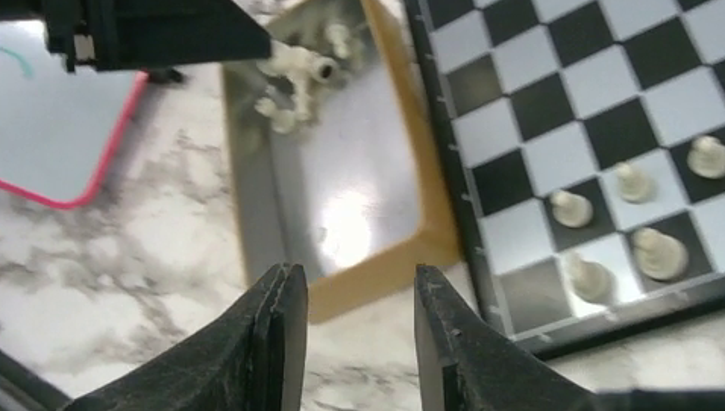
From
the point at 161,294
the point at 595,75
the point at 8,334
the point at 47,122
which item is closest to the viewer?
the point at 595,75

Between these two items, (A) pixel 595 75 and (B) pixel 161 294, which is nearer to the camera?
(A) pixel 595 75

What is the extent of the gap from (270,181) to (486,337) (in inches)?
13.94

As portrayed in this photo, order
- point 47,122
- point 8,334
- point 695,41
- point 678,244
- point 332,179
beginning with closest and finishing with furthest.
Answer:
point 678,244 → point 695,41 → point 332,179 → point 47,122 → point 8,334

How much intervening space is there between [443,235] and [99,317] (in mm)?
307

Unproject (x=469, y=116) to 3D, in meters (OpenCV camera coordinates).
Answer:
(0.060, -0.050, 0.365)

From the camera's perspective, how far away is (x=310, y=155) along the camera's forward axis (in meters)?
0.440

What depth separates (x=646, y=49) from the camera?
0.321m

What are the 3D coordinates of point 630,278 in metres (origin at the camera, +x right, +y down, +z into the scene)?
(0.120, 0.033, 0.291)

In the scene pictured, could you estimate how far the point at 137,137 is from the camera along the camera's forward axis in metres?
0.559

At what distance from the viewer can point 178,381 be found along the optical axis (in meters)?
0.083

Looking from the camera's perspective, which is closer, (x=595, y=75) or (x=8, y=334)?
(x=595, y=75)

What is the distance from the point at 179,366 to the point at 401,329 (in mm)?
283

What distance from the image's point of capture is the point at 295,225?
42.6 cm

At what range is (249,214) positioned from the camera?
0.402 meters

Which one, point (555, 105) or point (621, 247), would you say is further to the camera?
point (555, 105)

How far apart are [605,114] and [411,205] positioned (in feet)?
0.393

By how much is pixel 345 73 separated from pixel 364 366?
19.5 cm

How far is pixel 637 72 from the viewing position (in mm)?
320

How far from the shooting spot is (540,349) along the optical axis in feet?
0.995

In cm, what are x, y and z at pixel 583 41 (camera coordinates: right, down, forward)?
(11.6, -8.6, 34.1)

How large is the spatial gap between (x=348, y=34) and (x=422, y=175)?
15.7cm

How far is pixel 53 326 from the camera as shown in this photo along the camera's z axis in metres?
0.538
